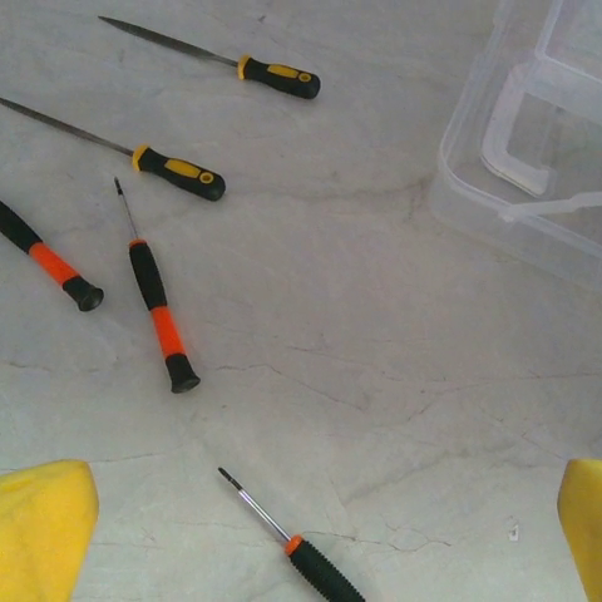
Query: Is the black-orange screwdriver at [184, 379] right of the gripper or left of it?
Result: The answer is left.
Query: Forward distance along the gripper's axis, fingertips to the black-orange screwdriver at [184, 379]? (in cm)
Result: 14.7 centimeters forward.
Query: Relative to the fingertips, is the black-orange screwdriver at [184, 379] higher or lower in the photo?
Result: The black-orange screwdriver at [184, 379] is higher in the photo.
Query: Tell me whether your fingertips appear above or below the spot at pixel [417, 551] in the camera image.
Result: The fingertips appear above the spot at pixel [417, 551] in the camera image.
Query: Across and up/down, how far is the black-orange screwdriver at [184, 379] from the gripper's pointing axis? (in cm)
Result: Shift 7.4 centimeters left and 7.8 centimeters down.
